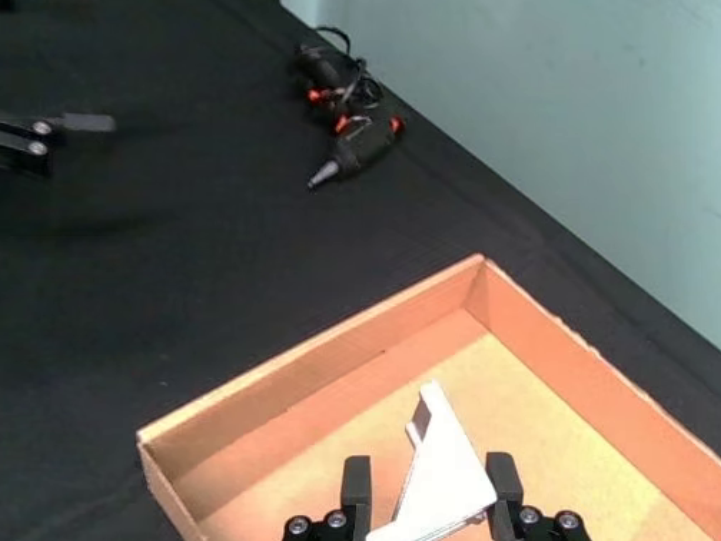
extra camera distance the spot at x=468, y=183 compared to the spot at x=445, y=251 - 6.2 cm
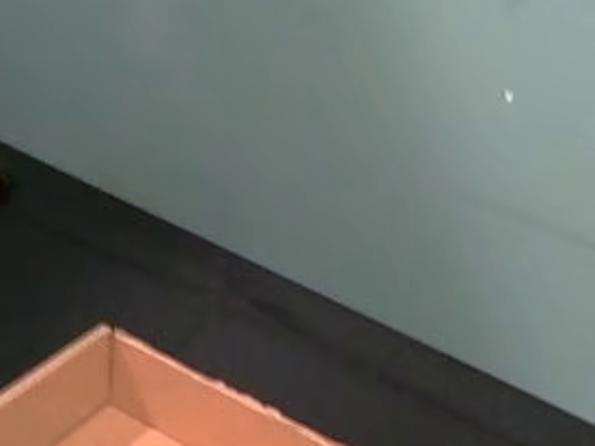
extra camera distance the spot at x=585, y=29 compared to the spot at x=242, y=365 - 20.1 cm
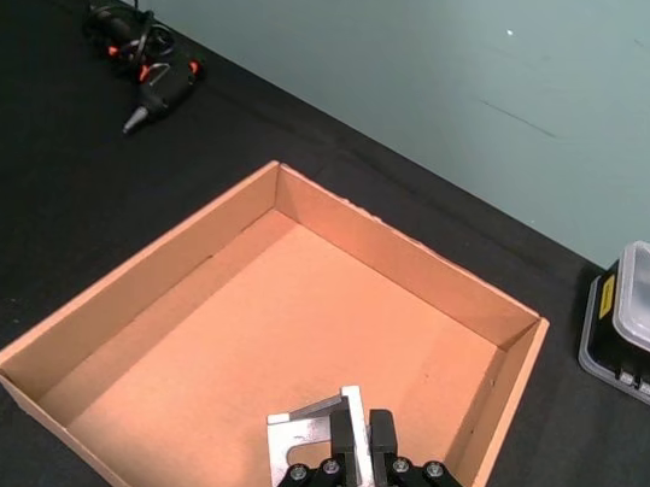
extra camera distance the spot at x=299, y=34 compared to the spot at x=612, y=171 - 16.7 cm
